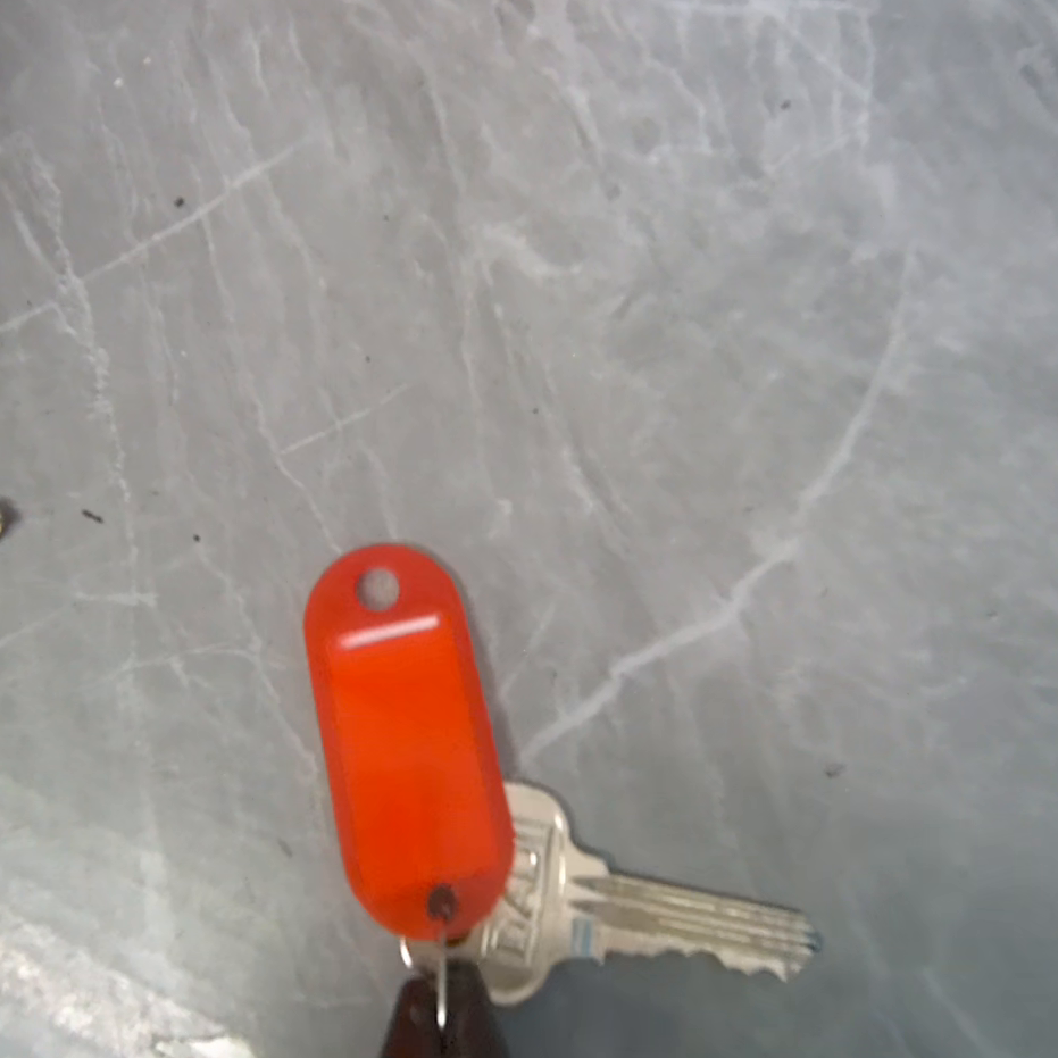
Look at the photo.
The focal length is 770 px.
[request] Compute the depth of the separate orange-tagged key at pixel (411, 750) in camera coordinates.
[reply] 3.9 in.
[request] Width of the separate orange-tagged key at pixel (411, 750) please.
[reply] 0.9 in.
